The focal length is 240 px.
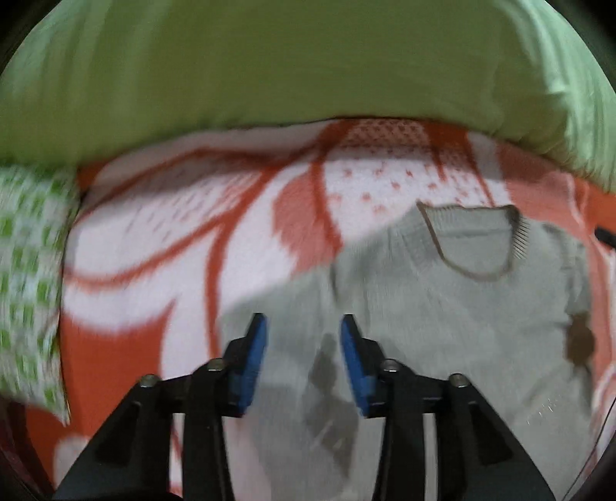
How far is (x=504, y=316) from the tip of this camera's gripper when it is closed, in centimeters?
18.1

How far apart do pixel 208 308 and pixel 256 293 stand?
0.125 feet

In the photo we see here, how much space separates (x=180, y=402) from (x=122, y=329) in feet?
0.470

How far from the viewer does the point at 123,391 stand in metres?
0.136

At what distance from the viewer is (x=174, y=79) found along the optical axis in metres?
0.138

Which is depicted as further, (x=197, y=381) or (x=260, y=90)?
(x=260, y=90)

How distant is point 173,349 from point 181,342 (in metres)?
0.011

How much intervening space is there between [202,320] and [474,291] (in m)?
0.217

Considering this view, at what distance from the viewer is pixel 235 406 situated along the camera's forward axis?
0.219 ft

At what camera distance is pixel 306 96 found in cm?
18.1

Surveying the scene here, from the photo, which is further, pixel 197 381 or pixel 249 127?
pixel 249 127

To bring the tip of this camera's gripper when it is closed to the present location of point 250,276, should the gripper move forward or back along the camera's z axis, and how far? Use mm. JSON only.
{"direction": "forward", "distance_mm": 34}

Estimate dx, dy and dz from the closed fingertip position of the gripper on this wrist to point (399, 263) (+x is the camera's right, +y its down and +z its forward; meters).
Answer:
(0.072, -0.031, 0.039)

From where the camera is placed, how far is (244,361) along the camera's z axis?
0.084 meters

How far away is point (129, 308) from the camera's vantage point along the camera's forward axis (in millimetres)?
159

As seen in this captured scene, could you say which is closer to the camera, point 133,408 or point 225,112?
point 133,408

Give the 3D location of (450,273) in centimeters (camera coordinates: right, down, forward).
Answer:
(11.9, 1.2, 16.6)

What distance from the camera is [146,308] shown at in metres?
0.159

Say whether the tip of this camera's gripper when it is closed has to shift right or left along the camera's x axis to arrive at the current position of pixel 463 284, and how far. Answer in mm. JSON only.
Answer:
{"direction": "right", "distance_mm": 132}

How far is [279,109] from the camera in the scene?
0.630 ft

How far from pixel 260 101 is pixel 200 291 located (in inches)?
6.85

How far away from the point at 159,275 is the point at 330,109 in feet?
0.707

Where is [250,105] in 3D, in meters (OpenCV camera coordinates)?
(-0.050, -0.143, 0.184)

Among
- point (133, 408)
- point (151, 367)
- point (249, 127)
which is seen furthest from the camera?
point (249, 127)

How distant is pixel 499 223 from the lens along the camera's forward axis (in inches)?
6.69

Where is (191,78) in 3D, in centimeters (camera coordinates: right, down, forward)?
(-9.8, -15.6, 14.2)

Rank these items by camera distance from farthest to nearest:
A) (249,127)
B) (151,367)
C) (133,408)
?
(249,127) > (151,367) > (133,408)
